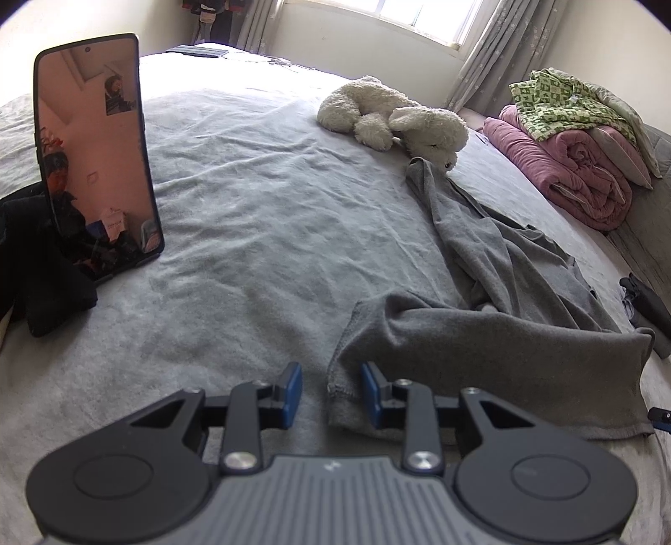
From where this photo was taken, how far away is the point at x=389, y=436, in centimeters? Roughly 14.9 centimeters.
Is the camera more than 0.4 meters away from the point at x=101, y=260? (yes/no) no
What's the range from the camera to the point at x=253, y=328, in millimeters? 178 millimeters.
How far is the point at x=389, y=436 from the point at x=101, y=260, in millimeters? It's about 202 millimeters.
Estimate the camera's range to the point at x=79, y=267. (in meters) That's 0.150 meters.
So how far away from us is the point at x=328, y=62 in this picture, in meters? Close to 1.883 meters.
